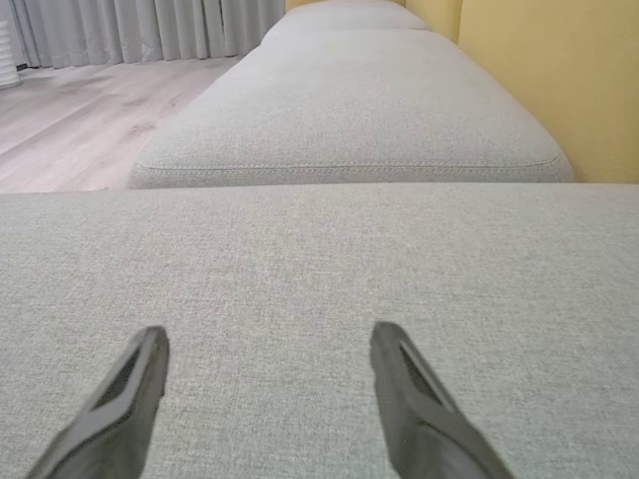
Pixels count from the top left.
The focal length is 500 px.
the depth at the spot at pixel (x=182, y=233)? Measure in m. About 0.330 m
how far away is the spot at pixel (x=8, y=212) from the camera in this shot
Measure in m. About 0.392 m
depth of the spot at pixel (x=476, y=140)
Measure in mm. About 622 mm
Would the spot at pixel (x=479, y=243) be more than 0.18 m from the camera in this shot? Yes
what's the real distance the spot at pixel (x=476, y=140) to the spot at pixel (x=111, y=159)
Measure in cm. About 143.3 cm
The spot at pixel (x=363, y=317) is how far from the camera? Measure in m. About 0.246 m
